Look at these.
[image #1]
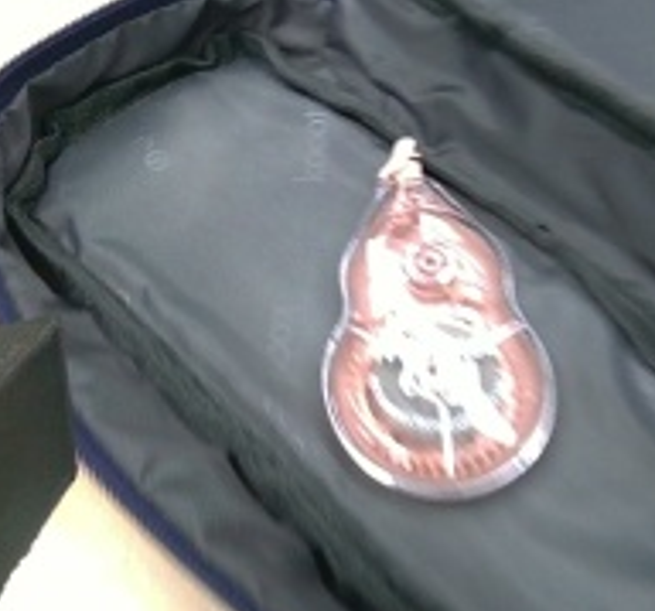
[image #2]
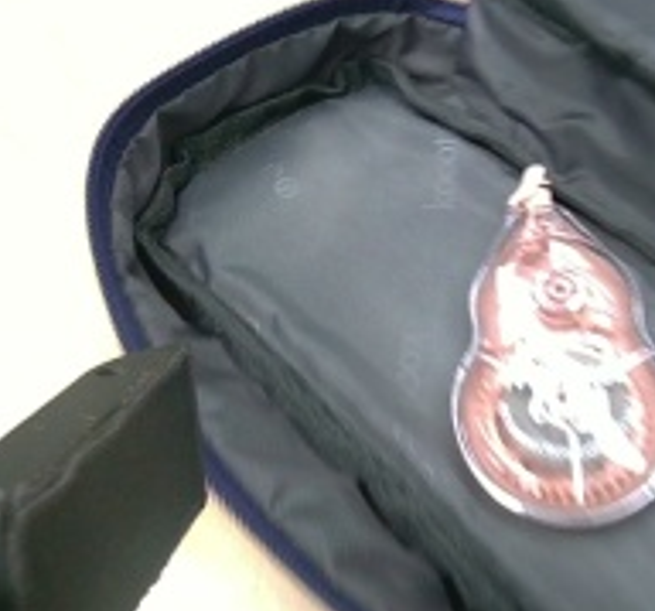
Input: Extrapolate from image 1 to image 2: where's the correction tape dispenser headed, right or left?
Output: Right
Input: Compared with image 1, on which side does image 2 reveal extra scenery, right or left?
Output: Left
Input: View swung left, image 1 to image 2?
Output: Yes
